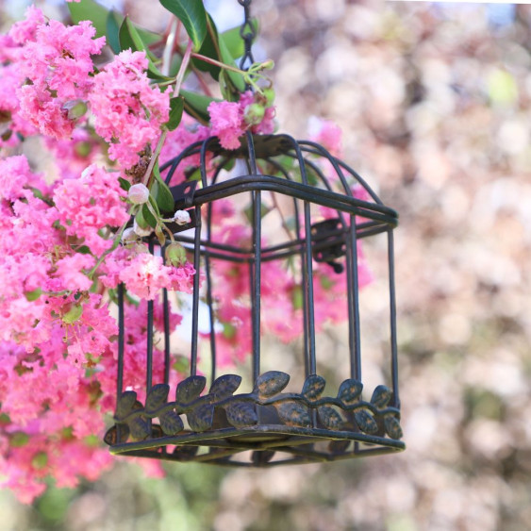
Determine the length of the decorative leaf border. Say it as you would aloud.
Five inches
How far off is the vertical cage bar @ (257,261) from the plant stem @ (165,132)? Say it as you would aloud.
Three inches
